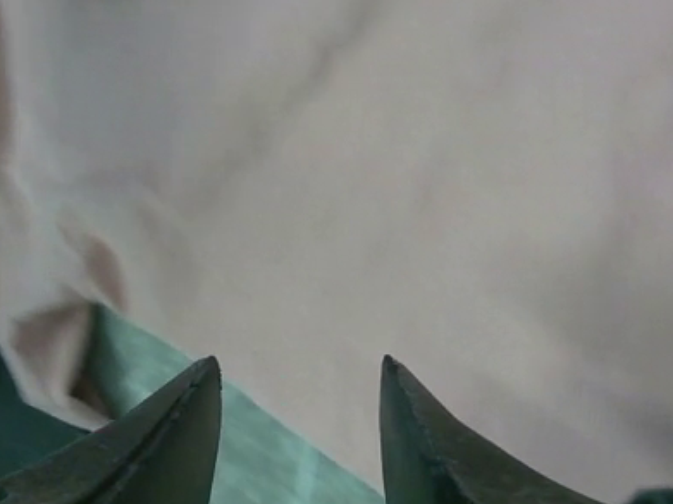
Is point (441, 269) in excess of 0.46 m from the lens? Return a boolean.
false
what is distance of point (617, 236) to the camera
Give it in metres. Round it. Tell me briefly.
In camera coordinates, point (617, 236) has a depth of 0.17 m.
From the camera, how far is point (456, 262)? Give it in metres. Round it. Tell me briefly.
In camera coordinates, point (456, 262) has a depth of 0.20 m.
Can you tell how far point (625, 6) is from the camera? Give it in metres. Round it. Tell me briefly.
The range from the camera to point (625, 6) is 0.16 m.
Which of point (586, 62) and point (169, 221) is at the front, depth-wise? Tell me briefly.
Of point (586, 62) and point (169, 221), the camera is closer to point (586, 62).
